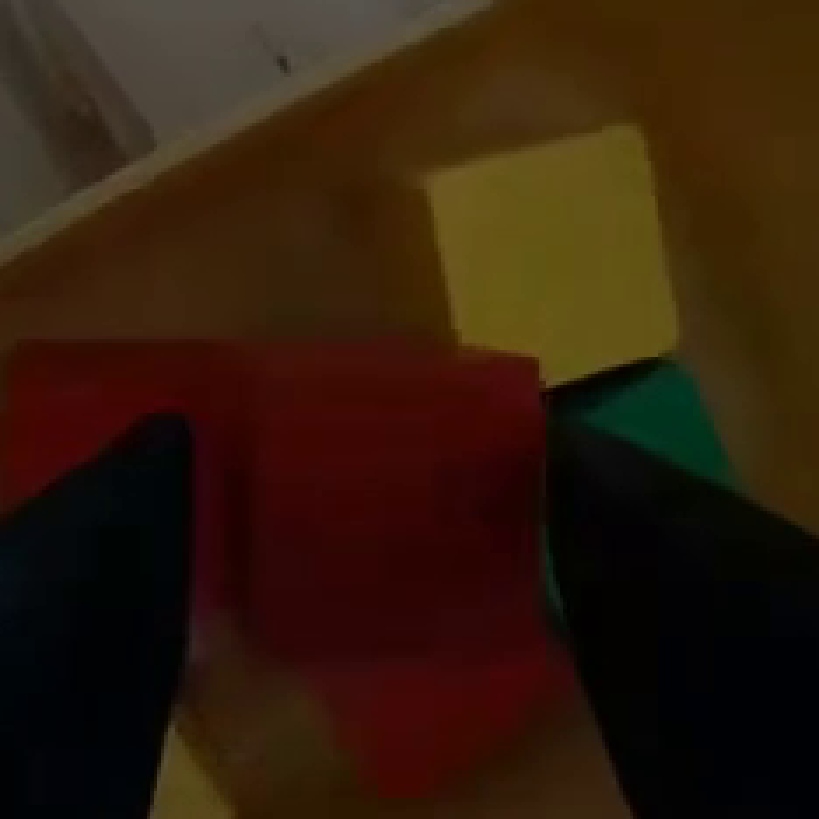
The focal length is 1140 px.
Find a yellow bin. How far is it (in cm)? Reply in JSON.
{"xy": [792, 85], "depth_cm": 13.3}
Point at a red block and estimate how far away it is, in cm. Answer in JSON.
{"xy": [351, 558], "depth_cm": 9.8}
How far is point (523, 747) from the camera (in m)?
0.153
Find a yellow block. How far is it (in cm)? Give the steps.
Position in the image: (554, 243)
Edge pixels: (526, 147), (584, 377)
Size in pixels = sqrt((584 - 526)^2 + (377 - 147)^2) = 237 px
Physical size: about 3.0 cm
Depth = focal length * physical size / size in pixels = 1140 * 3.0 / 237 = 14.4 cm
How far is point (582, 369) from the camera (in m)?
0.142
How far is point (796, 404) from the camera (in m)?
0.156
